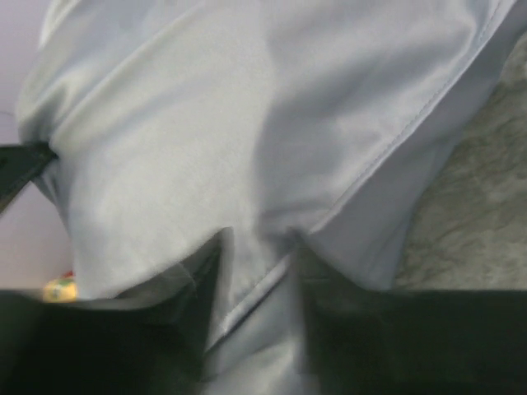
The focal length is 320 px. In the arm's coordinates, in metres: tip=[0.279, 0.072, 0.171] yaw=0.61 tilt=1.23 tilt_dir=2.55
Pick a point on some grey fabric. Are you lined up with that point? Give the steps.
Grey fabric: at (262, 118)
Spot straight below the gripper: (407, 247)
Gap right in the image ≈ -0.013 m
Gap up in the image ≈ 0.068 m
Image right, in the arm's axes = (cos(yaw), sin(yaw)) = (cos(0.61), sin(0.61)) = (0.820, 0.573)
Image up, in the arm's axes = (-sin(yaw), cos(yaw)) = (-0.573, 0.820)
Move = gap right × image right + gap up × image up = -0.013 × (0.820, 0.573) + 0.068 × (-0.573, 0.820) = (-0.050, 0.048) m
Goal = tip + move = (0.279, 0.072) + (-0.050, 0.048) = (0.229, 0.120) m
Distance to move = √((-0.050)² + 0.048²) = 0.069 m
Lined up (within 0.02 m)? 0.069 ≥ 0.02, so no
